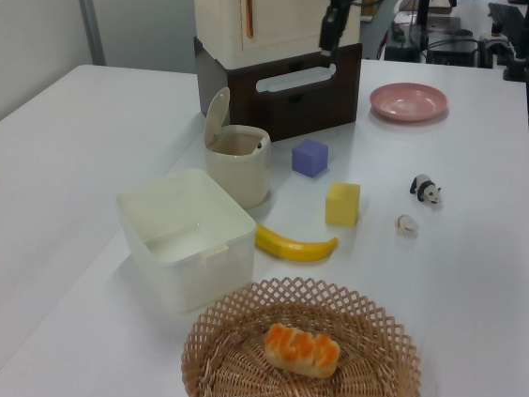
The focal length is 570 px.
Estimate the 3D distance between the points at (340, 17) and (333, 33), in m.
0.042
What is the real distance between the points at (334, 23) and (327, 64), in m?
0.094
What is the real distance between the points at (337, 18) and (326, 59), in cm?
7.8
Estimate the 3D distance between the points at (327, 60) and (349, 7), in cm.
9.7
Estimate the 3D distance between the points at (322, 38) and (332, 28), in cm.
2.8
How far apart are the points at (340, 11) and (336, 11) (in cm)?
0.6
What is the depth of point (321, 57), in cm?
105.2
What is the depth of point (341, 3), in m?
0.978
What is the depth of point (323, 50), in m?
1.035
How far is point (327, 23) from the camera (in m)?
0.974
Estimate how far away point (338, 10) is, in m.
0.981
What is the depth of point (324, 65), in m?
1.058
